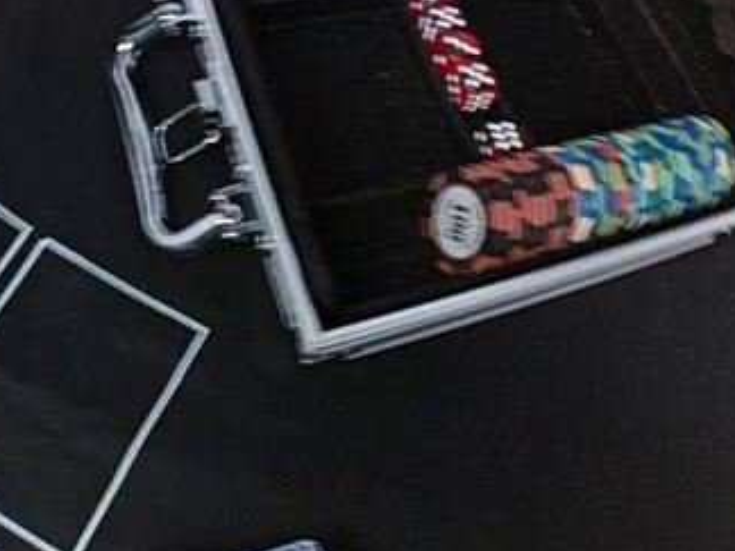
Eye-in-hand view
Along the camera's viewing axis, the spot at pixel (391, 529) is 9.9 inches out.
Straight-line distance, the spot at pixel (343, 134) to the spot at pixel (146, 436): 5.5 inches.
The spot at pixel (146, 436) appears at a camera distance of 9.8 inches.
